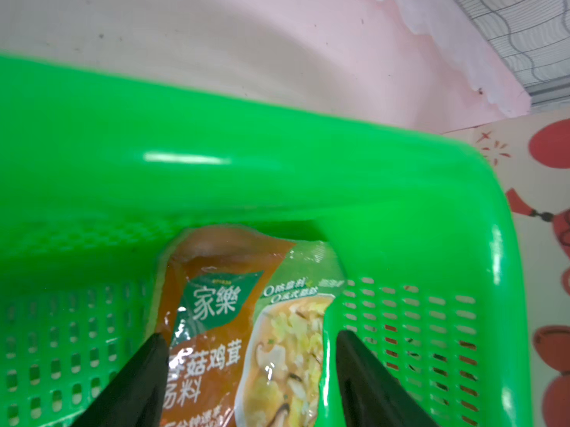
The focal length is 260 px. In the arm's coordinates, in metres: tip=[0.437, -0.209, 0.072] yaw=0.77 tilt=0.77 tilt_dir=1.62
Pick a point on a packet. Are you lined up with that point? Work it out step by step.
Packet: at (247, 288)
Where the gripper would land if lowered straight down: (222, 324)
Gap right in the image ≈ 0.013 m
Gap up in the image ≈ 0.014 m
Image right, in the arm's axes = (cos(yaw), sin(yaw)) = (cos(0.77), sin(0.77)) = (0.718, 0.696)
Image up, in the arm's axes = (-sin(yaw), cos(yaw)) = (-0.696, 0.718)
Move = gap right · image right + gap up · image up = 0.013 · (0.718, 0.696) + 0.014 · (-0.696, 0.718) = (0.000, 0.019) m
Goal = tip + move = (0.437, -0.209) + (0.000, 0.019) = (0.437, -0.190) m
Length of the move = √(0.000² + 0.019²) = 0.019 m
Lined up (within 0.02 m)? 0.019 < 0.02, so yes
